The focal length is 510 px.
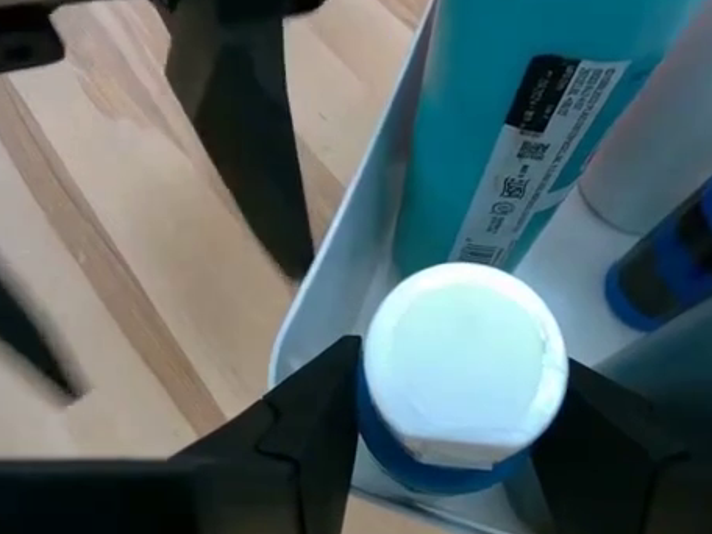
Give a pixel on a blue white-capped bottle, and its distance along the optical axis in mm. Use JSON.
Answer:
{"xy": [462, 372], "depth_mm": 65}

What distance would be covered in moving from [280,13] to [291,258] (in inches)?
2.19

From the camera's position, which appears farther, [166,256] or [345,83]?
[345,83]

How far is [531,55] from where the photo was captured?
0.302 ft

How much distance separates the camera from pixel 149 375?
0.597 feet

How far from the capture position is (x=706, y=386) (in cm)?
7.1

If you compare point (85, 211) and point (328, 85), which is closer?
point (85, 211)

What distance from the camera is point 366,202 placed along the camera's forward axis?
144 millimetres

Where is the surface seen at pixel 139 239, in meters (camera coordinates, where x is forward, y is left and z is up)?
(0.204, 0.083, 0.011)

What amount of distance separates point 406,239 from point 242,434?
0.114 metres

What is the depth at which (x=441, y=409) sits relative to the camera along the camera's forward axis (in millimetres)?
64

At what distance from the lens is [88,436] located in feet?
0.568

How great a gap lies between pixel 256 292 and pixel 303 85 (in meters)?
0.105

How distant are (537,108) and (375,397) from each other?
6.9 centimetres

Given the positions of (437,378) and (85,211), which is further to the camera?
(85,211)

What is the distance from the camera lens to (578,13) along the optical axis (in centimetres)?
8.3

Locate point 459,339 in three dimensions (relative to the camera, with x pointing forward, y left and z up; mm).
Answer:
(67, -14, -10)

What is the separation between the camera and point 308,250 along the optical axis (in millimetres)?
125
